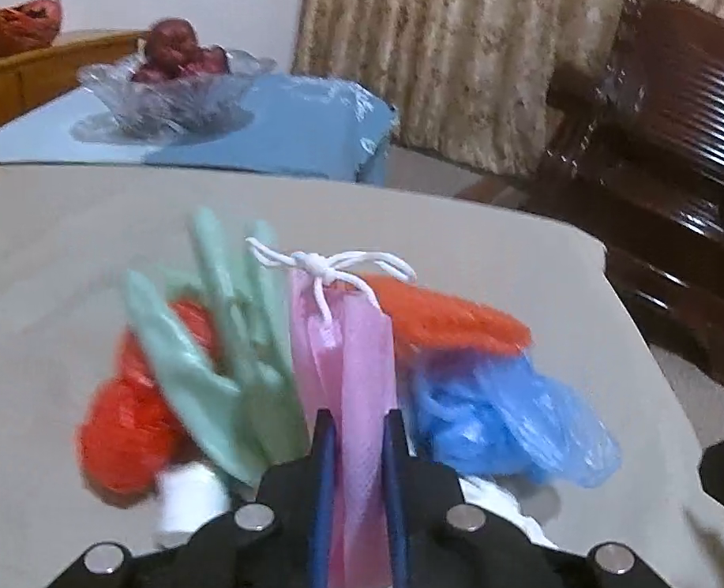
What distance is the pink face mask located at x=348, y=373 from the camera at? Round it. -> Somewhere near 0.12 m.
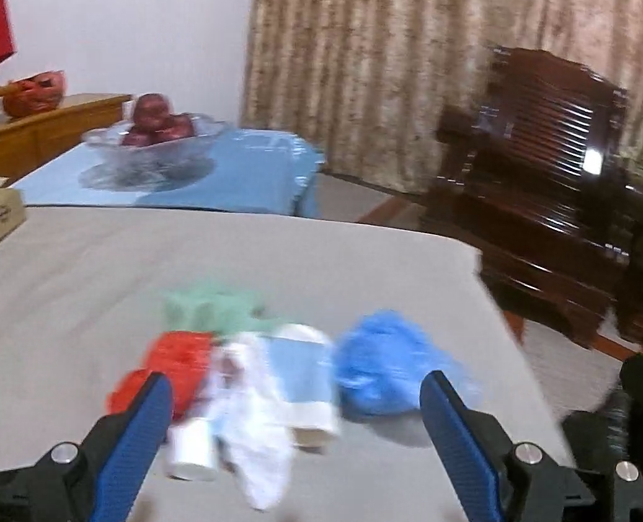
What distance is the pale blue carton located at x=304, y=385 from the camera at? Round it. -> Somewhere near 0.24 m.
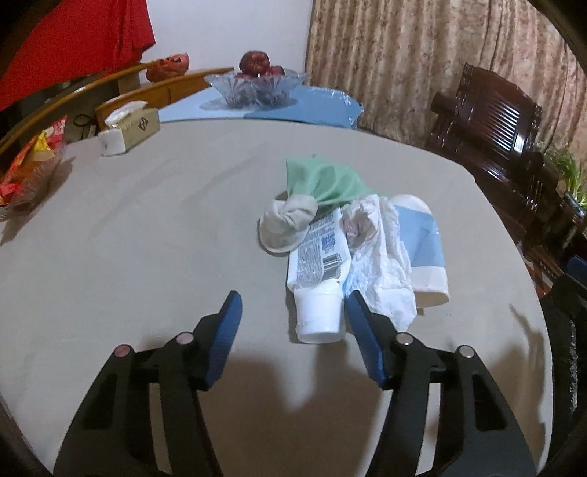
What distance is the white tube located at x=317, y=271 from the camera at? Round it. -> Somewhere near 0.14 m.
